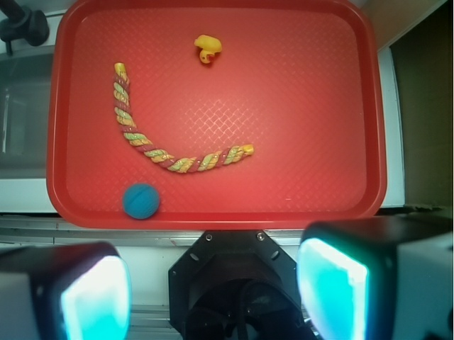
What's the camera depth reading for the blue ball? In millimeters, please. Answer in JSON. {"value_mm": 245}
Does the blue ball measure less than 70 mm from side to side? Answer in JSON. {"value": true}
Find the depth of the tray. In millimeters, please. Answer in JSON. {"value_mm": 274}
